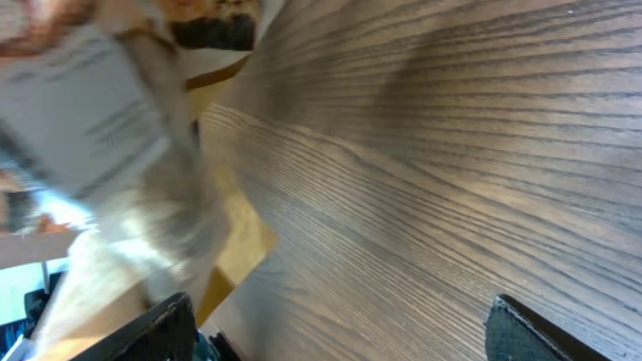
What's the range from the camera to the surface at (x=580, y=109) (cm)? Approximately 17.8 centimetres.
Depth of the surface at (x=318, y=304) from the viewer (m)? Approximately 0.392 metres.
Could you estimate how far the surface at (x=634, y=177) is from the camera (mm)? Approximately 165 millimetres.
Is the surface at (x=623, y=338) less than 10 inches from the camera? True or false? True.
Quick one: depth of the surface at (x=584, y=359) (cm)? Approximately 6.1 centimetres.
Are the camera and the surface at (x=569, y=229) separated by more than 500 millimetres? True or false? False.
